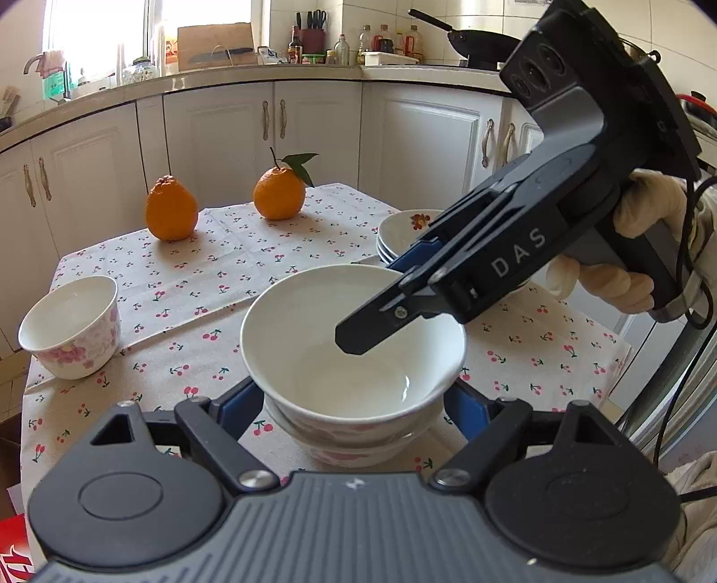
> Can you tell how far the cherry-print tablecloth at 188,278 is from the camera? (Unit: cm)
35.6 cm.
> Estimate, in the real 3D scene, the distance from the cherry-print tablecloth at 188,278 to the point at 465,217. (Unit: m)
0.311 m.
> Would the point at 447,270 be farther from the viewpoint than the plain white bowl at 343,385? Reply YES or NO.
NO.
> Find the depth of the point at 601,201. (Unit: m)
0.085 m.
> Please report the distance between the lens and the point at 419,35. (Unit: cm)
127.8 cm.
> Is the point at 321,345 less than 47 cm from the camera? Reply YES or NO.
YES.
